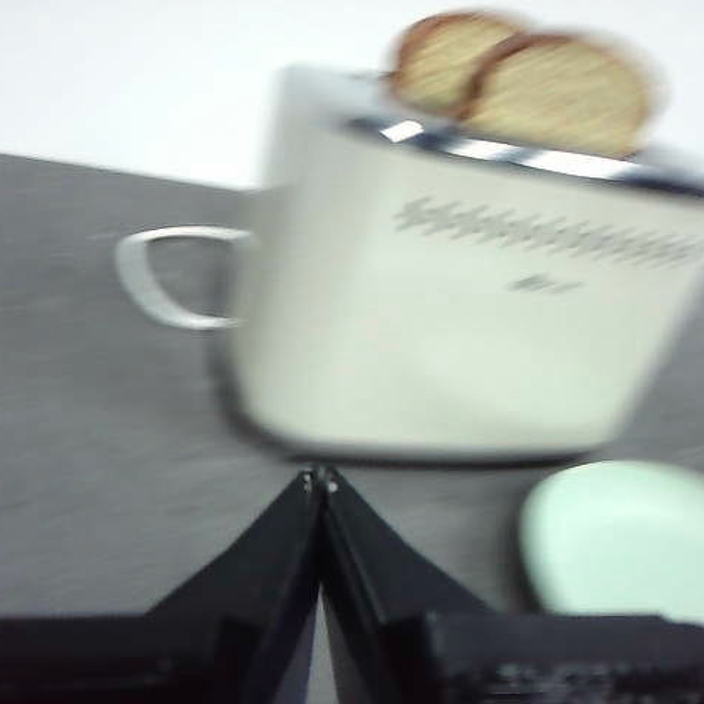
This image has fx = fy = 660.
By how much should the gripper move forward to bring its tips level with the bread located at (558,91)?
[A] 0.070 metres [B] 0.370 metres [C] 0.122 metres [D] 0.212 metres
D
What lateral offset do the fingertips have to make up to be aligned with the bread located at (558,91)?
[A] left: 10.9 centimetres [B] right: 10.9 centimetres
B
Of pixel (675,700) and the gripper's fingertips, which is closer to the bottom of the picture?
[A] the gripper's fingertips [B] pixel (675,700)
B
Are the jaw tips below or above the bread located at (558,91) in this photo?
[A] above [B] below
B
